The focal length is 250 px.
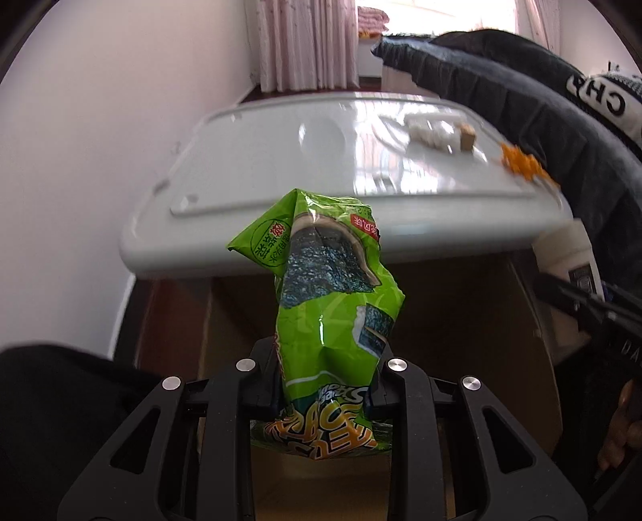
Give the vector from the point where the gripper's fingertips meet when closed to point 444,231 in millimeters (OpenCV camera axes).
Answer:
(115, -63, 79)

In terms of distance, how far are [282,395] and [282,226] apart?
6.3 cm

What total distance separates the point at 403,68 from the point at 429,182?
3.091 feet

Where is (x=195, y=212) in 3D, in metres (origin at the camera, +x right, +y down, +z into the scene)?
(-0.141, -0.054, 0.245)

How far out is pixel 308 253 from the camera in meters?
0.078

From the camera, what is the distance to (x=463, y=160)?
0.986 ft

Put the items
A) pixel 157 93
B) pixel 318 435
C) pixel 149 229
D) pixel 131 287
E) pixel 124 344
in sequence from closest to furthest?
1. pixel 318 435
2. pixel 149 229
3. pixel 124 344
4. pixel 131 287
5. pixel 157 93

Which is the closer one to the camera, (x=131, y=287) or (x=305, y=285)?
(x=305, y=285)

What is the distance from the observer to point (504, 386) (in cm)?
23.5

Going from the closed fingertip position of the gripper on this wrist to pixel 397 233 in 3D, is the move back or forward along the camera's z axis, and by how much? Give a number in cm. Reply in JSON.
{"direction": "forward", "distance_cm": 7.9}

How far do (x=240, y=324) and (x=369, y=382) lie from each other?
0.905ft

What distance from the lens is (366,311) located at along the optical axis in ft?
0.237

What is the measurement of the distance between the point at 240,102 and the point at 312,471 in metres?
1.913

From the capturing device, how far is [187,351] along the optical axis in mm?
504

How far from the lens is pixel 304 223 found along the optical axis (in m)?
0.083

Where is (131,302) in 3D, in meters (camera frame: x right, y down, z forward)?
(-0.495, 0.109, 0.494)

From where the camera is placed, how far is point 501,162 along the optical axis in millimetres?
303

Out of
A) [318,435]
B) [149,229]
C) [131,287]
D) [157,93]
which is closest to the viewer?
[318,435]

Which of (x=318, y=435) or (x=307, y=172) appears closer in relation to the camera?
(x=318, y=435)

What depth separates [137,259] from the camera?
20.8 centimetres

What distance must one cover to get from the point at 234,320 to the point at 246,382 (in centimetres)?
23.8

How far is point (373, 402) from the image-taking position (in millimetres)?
66

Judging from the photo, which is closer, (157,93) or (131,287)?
(131,287)

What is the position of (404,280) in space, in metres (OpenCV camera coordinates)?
(0.098, 0.024, 0.282)

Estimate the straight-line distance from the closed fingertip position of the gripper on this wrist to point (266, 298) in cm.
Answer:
17.6

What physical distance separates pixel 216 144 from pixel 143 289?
0.460 metres

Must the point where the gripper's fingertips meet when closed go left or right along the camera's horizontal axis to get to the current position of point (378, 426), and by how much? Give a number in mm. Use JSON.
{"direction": "right", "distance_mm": 21}
